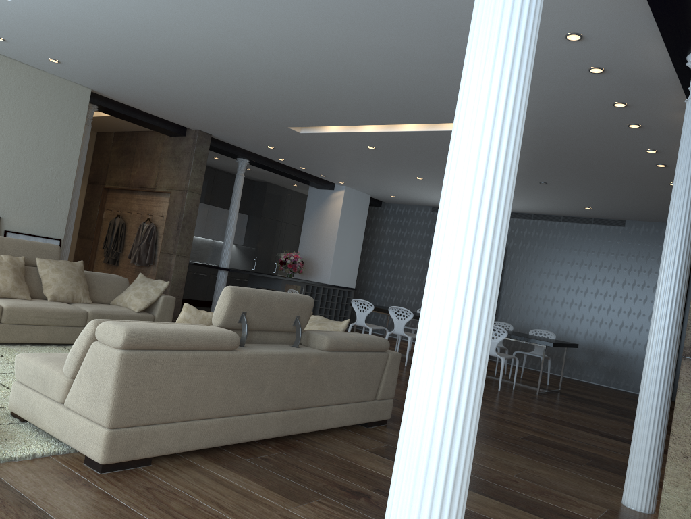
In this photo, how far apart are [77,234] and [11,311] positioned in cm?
614

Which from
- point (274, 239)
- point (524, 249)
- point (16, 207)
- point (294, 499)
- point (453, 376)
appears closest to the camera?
point (453, 376)

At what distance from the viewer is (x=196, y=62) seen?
238 inches

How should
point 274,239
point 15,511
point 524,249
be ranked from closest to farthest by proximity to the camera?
point 15,511, point 524,249, point 274,239

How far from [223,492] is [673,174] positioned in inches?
261

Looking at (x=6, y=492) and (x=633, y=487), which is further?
(x=633, y=487)

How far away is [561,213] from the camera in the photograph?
11297 millimetres

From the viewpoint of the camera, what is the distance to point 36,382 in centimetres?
323

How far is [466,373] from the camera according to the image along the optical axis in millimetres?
1355

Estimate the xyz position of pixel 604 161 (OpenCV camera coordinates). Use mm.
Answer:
(3082, -1166, 7109)

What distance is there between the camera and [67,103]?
7.64 meters

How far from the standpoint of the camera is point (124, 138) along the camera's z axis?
1048 centimetres

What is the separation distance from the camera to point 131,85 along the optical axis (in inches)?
289

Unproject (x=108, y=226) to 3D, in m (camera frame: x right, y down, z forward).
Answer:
(-4.14, -0.57, 10.47)

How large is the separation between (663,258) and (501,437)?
6.88ft

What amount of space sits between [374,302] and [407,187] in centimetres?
344

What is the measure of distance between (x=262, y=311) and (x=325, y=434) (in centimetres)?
107

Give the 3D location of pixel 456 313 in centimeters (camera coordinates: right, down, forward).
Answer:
(25, 12, 136)

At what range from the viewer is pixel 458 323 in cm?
135

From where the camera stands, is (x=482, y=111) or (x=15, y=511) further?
(x=15, y=511)

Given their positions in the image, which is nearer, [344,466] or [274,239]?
[344,466]

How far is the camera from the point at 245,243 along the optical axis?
45.6 ft

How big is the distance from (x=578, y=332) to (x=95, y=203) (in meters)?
9.10
